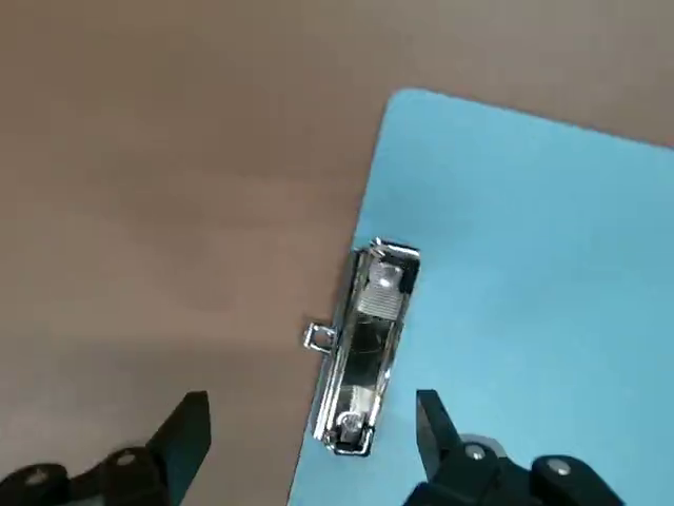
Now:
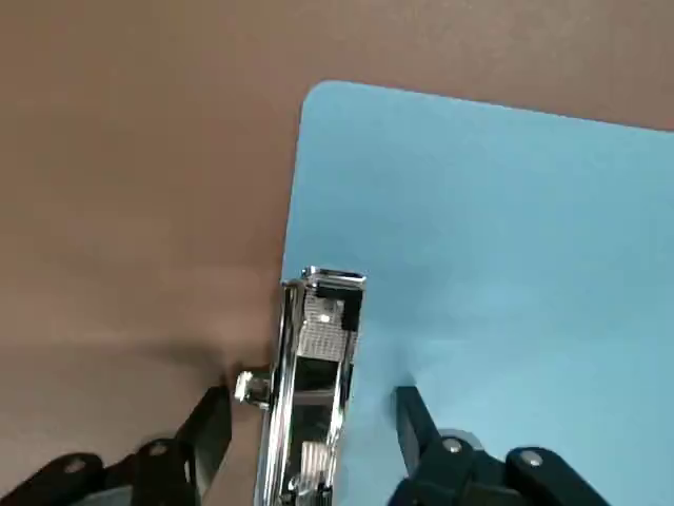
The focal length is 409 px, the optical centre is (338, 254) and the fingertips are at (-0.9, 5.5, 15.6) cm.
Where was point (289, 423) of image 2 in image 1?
[344, 369]
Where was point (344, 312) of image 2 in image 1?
[402, 278]
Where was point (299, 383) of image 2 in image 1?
[357, 334]
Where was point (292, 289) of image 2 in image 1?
[361, 254]
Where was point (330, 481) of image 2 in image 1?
[373, 421]
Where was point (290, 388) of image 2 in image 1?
[349, 337]
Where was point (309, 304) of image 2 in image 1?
[373, 268]
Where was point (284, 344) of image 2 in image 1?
[349, 300]
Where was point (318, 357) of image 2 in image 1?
[375, 315]
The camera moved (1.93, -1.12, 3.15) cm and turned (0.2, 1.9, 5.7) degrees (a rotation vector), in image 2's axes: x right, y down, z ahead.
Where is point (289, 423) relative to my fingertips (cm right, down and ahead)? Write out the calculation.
Match in image 1: (344, 369)
Lens distortion: small
With the camera's turn undone = (344, 369) rotated by (-0.2, -1.9, -5.7) degrees = (342, 370)
Disparity in x = 342 - 289 = 53 px
Pixels from centre = 342 - 338 = 4 px
Depth = (focal length × move right - pixels from centre × move ahead) / disparity = (409 × 1.93 - 4 × 3.15) / 53 = (789.37 - 12.6) / 53 = 776.77 / 53 = 14.7 cm
Right of the camera = (x - centre x) × depth / focal length = (289 - 338) × 14.7 / 409 = -1.8 cm
Down from the camera = (y - centre y) × depth / focal length = (423 - 254) × 14.7 / 409 = 6.1 cm
Offset = (right, down, depth) - fingertips = (-1.8, 6.1, 14.7) - (-0.9, 5.5, 15.6) = (-0.9, 0.6, -0.9) cm
Would closing now pinch that exact spot? yes
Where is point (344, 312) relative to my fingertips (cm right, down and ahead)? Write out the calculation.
Match in image 1: (402, 278)
Lens distortion: small
With the camera's turn undone = (402, 278) rotated by (-0.2, -1.9, -5.7) degrees = (390, 274)
Disparity in x = 390 - 344 = 46 px
Pixels from centre = 390 - 338 = 52 px
Depth = (focal length × move right - pixels from centre × move ahead) / disparity = (409 × 1.93 - 52 × 3.15) / 46 = (789.37 - 163.8) / 46 = 625.57 / 46 = 13.6 cm
Right of the camera = (x - centre x) × depth / focal length = (344 - 338) × 13.6 / 409 = 0.2 cm
Down from the camera = (y - centre y) × depth / focal length = (312 - 254) × 13.6 / 409 = 1.9 cm
Offset = (right, down, depth) - fingertips = (0.2, 1.9, 13.6) - (-0.9, 5.5, 15.6) = (1.1, -3.6, -2.0) cm
Would closing now pinch that exact spot? no
